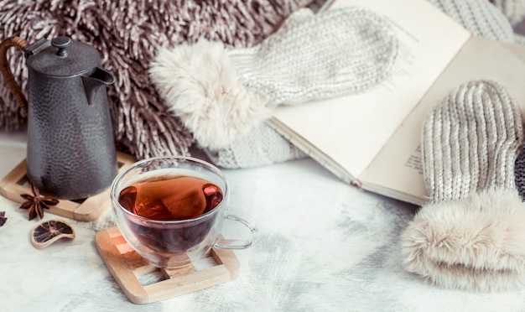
The range from the camera to the dried orange slice @ column 50, row 233 is 33.1 inches.
From the viewpoint of this photo, the wooden coaster @ column 168, row 278 is 31.8 inches away.
The distance between the lens and the glass tea cup @ column 182, row 208 is 31.9 inches.
The spot at pixel column 255, row 54 sits 38.7 inches from the camera.
The range from the camera to the spot at pixel column 415, row 231 is 32.7 inches.
From the look of it, the spot at pixel column 420, row 199 is 35.5 inches from the camera.
The distance from the camera to the spot at pixel column 428, row 124 is 37.0 inches.
The wooden coaster @ column 168, row 278 and the glass tea cup @ column 182, row 208 sit about 2.3 inches from each other.
